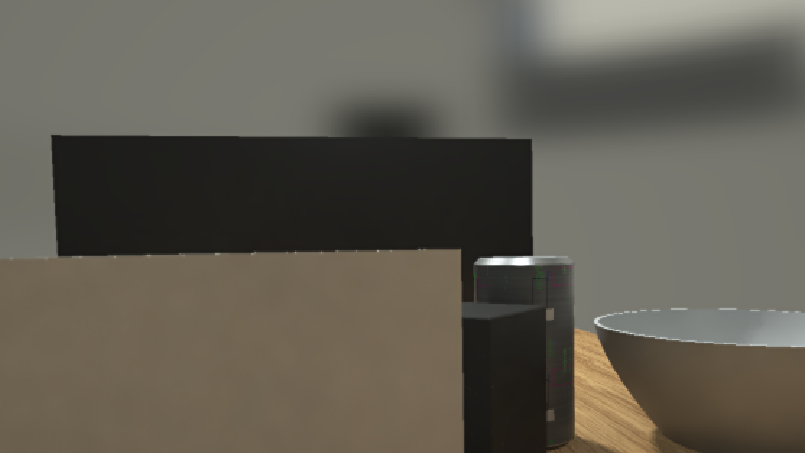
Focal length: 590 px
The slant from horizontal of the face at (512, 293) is 90 deg.
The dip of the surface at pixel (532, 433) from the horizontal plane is 90 deg.
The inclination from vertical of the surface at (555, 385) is 0 deg.
